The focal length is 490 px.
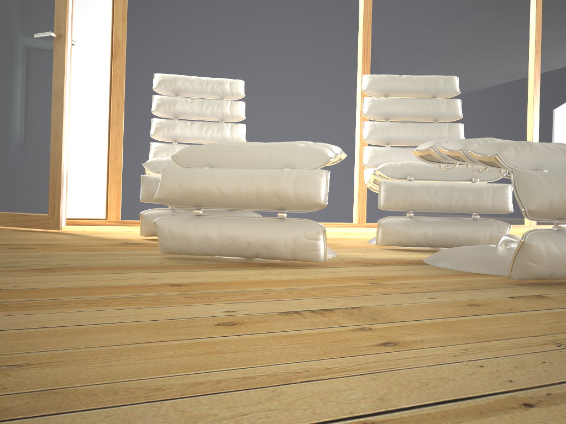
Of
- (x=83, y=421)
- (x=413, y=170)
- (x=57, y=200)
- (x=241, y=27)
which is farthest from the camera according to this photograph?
(x=241, y=27)

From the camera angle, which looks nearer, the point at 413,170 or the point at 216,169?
the point at 216,169

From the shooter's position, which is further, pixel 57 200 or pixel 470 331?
pixel 57 200

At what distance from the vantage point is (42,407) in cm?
46

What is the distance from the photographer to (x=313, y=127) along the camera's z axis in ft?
12.4

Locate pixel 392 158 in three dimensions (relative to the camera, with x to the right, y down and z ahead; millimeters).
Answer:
(598, -212, 2684)

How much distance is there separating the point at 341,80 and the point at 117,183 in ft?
6.18

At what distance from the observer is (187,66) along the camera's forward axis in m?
3.42

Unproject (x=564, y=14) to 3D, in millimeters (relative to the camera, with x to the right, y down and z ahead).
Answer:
(2766, -1802, 4812)

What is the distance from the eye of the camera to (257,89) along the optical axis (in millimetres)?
3615

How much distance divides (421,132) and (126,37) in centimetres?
201

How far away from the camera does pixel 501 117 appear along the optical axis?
14.8 ft

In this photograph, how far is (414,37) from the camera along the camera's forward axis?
13.6 feet

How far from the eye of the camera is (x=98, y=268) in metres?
1.35

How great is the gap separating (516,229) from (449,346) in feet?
13.6

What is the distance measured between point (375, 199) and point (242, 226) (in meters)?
2.63

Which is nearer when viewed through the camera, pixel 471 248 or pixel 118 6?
pixel 471 248

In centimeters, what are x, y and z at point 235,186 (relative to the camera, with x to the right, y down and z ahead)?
(-15, -3, 152)

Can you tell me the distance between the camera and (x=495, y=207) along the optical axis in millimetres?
2064

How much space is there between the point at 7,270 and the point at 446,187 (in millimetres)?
1637

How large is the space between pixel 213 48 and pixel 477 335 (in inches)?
122

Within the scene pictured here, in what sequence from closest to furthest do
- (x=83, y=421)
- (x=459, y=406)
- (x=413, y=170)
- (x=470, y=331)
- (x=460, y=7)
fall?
(x=83, y=421)
(x=459, y=406)
(x=470, y=331)
(x=413, y=170)
(x=460, y=7)

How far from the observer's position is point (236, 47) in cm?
355
